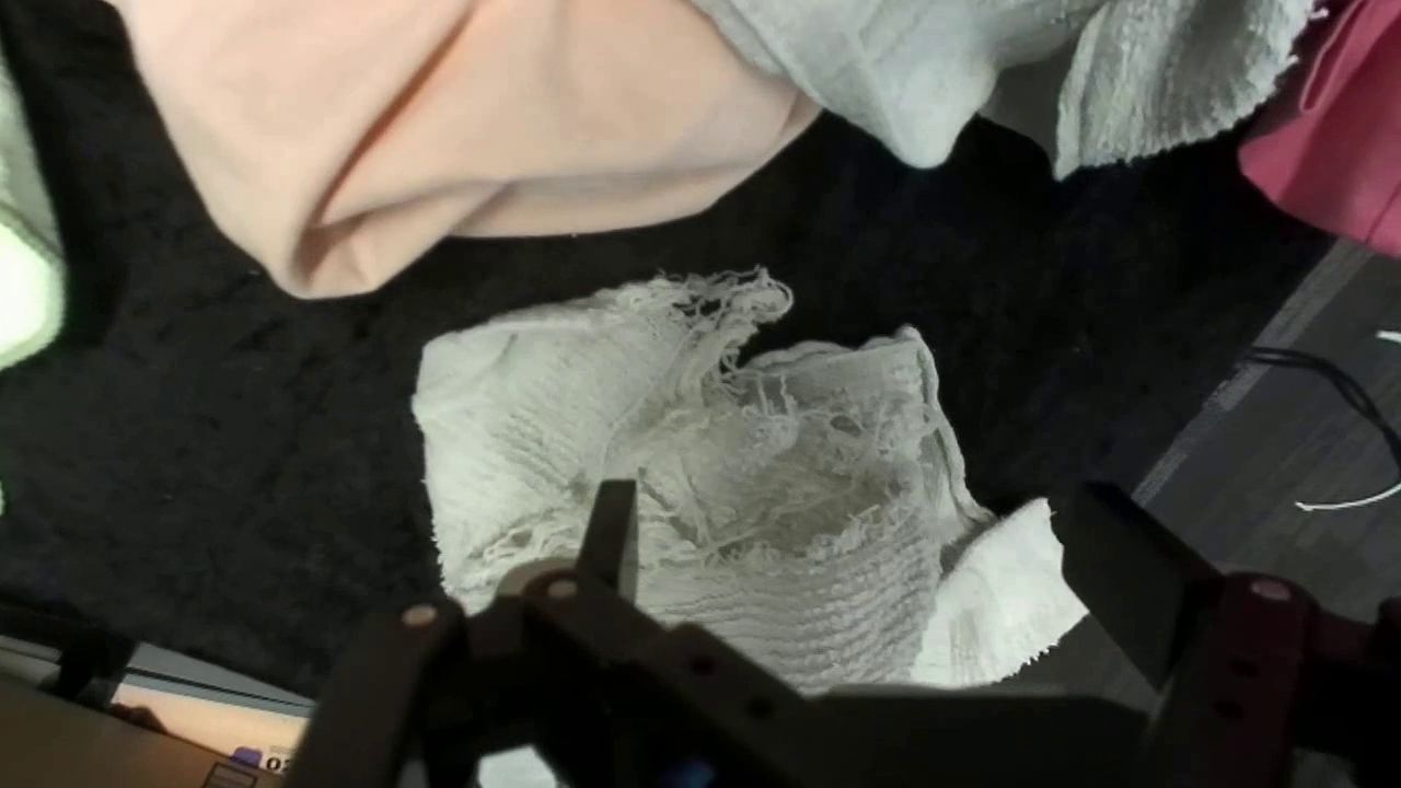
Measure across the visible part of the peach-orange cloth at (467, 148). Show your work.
Physical size ≈ 13.0 cm
Edges: (177, 148), (779, 148)
Size in pixels = 779 - 177 = 602 px
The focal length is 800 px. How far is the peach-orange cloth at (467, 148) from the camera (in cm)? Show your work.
Depth = focal length · physical size / size in pixels = 800 · 13.0 / 602 = 17.3 cm
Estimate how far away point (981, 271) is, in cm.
27.2
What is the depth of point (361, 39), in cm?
16.1
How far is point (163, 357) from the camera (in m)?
0.252
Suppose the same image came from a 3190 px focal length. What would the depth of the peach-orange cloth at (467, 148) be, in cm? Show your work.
Depth = focal length · physical size / size in pixels = 3190 · 13.0 / 602 = 68.9 cm
